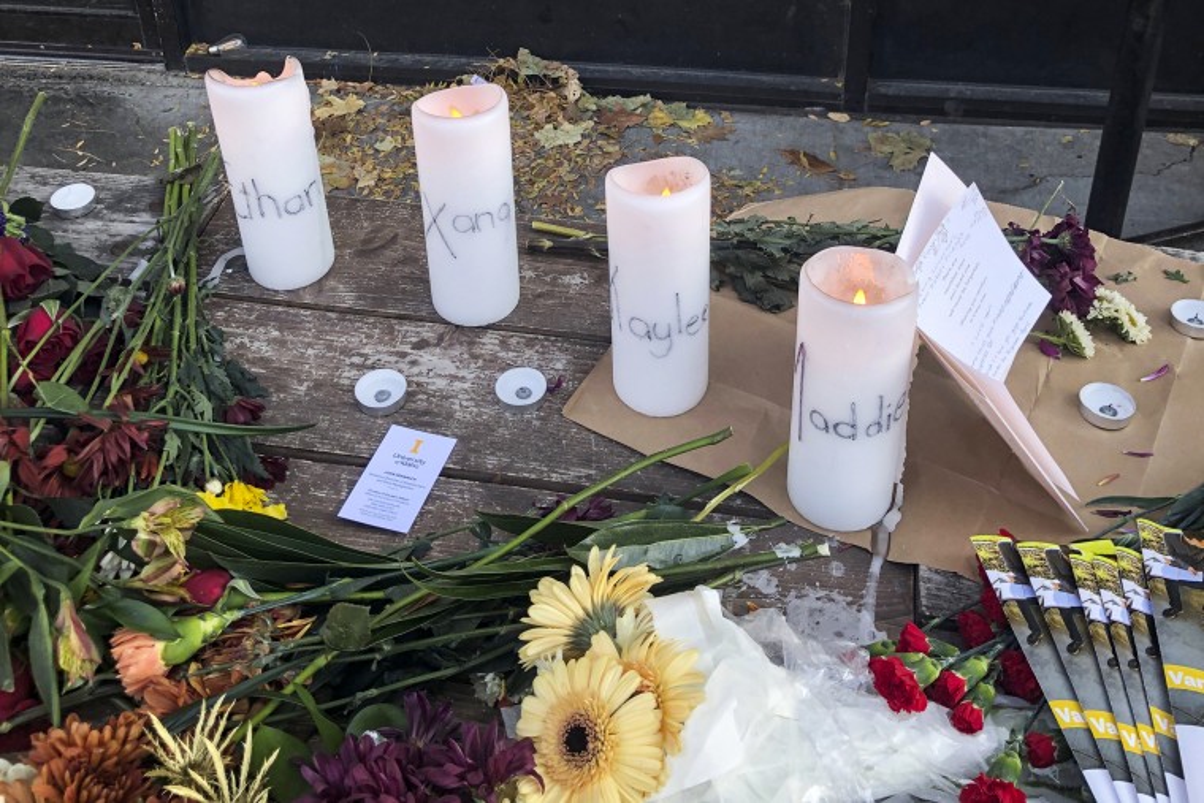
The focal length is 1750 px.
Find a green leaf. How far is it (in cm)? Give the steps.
Location: (659, 542)
Endpoints: (567, 550), (734, 539)
Size in the image = sqrt((734 - 567)**2 + (550 - 539)**2) = 167 px
True size ~ 10.5 cm
Distance from the camera = focal length * true size / size in the image = 1750 * 10.5 / 167 = 110.0 cm
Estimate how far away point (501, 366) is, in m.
1.382
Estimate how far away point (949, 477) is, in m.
1.261
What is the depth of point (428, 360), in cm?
139.1
